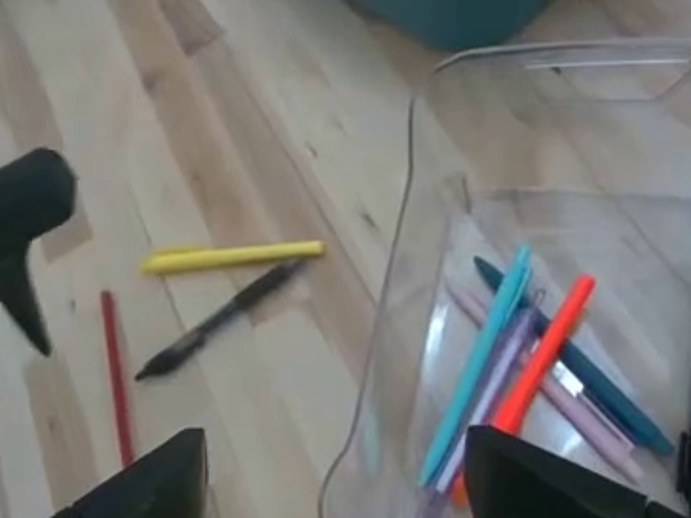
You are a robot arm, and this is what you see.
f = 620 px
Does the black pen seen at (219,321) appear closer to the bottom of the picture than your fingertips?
no
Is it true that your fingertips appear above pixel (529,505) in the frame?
yes
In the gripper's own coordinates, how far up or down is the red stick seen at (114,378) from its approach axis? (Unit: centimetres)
12 centimetres down
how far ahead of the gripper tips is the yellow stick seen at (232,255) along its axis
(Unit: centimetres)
33 centimetres
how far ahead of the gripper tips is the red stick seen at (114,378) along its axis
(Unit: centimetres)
30 centimetres
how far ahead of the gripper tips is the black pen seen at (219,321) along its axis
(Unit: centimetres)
30 centimetres
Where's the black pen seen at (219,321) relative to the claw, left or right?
left
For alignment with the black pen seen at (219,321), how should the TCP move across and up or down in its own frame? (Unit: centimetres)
5 centimetres to the left, 8 centimetres down
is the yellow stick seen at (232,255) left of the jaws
yes
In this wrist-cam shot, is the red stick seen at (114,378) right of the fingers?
no
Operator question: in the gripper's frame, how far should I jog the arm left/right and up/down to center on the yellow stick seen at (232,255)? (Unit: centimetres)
4 centimetres to the left, 4 centimetres down
